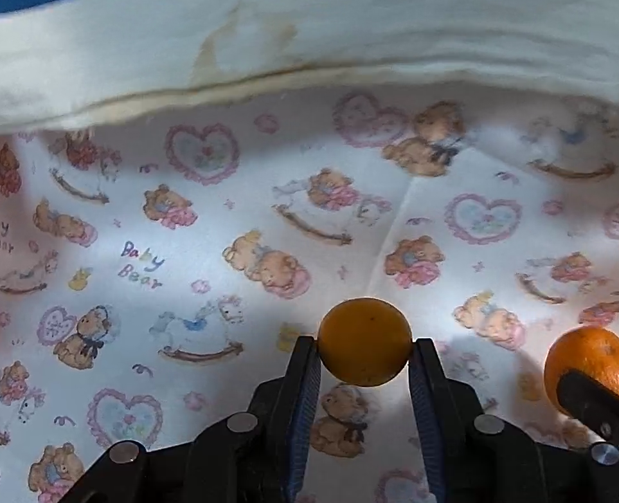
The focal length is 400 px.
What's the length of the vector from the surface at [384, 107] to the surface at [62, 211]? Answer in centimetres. 19.0 centimeters.
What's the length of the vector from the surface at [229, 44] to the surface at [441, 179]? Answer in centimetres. 10.8 centimeters.
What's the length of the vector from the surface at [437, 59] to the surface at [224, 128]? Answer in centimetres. 10.0 centimeters.
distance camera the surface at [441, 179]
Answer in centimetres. 16.1 centimeters.
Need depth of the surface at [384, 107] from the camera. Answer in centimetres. 14.1 centimeters.
